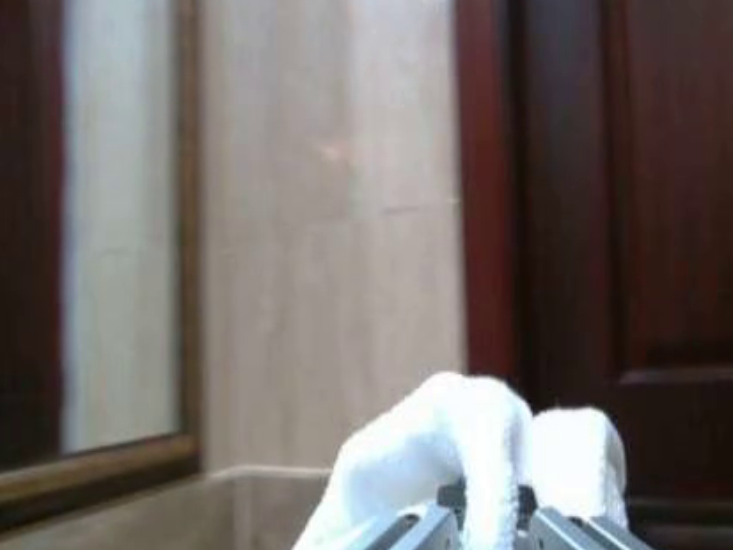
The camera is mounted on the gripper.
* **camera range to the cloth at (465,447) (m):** 0.200
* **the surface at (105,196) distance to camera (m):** 1.110
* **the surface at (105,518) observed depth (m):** 0.721
